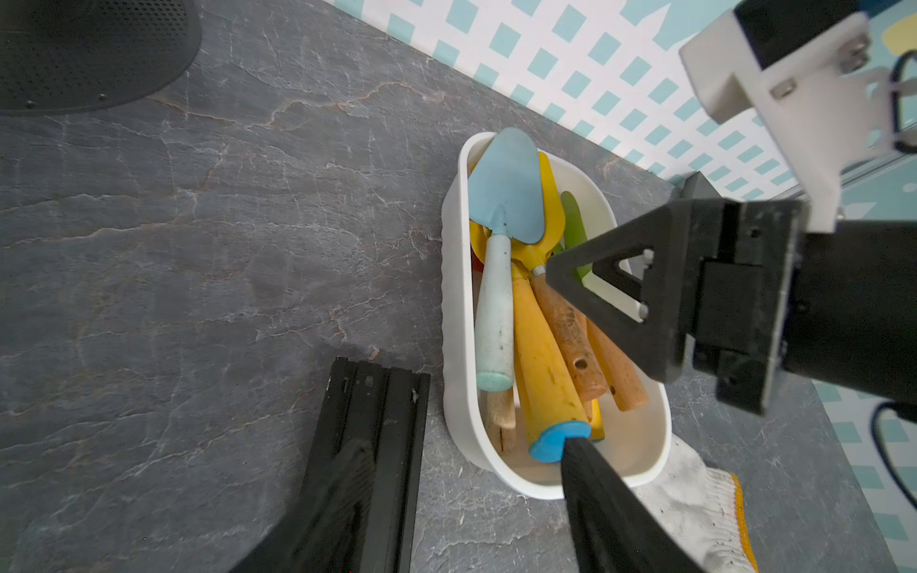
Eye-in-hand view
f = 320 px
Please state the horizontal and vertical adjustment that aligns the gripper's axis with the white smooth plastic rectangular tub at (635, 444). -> 11.9cm to the right and 10.9cm down.
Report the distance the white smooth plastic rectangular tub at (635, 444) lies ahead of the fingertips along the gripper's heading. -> 8.6cm.
